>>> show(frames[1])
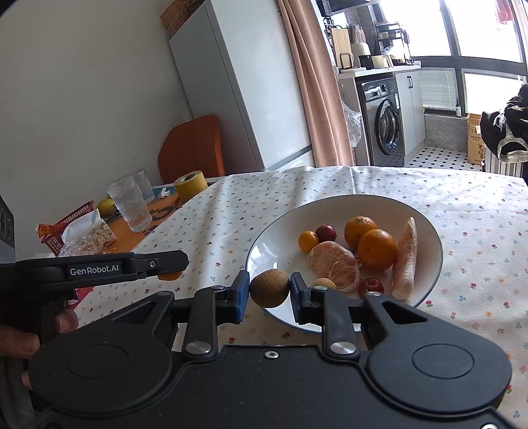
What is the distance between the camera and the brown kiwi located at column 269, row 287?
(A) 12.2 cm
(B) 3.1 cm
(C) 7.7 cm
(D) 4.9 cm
(A) 12.2 cm
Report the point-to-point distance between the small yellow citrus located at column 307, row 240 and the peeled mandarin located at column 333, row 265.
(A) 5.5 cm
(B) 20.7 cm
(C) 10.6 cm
(A) 5.5 cm
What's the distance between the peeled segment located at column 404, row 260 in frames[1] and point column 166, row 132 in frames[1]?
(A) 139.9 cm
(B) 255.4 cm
(A) 139.9 cm
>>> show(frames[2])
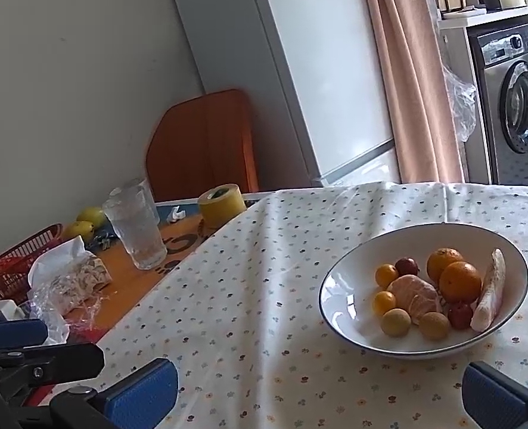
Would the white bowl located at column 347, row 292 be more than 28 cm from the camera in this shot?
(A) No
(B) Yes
(B) Yes
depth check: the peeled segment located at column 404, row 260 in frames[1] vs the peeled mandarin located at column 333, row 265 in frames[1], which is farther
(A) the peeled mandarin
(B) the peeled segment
(A) the peeled mandarin
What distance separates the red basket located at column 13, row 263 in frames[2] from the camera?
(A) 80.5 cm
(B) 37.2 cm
(A) 80.5 cm
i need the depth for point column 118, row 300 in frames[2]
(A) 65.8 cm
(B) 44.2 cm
(A) 65.8 cm
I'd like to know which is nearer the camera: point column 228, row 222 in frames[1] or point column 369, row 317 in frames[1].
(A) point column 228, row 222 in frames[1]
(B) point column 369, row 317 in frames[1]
(B) point column 369, row 317 in frames[1]
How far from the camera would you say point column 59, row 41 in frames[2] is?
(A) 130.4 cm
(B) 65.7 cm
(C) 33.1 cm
(A) 130.4 cm
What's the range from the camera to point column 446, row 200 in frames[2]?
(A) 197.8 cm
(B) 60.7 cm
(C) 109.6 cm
(B) 60.7 cm
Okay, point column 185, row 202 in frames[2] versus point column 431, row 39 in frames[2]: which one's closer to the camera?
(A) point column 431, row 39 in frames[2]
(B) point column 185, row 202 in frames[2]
(B) point column 185, row 202 in frames[2]
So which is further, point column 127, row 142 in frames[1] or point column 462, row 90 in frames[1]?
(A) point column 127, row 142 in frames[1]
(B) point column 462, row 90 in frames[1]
(B) point column 462, row 90 in frames[1]
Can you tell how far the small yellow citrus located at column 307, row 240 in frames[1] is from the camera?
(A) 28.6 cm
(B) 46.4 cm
(A) 28.6 cm
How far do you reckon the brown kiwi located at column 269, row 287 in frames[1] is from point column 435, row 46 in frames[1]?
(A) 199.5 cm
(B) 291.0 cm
(B) 291.0 cm
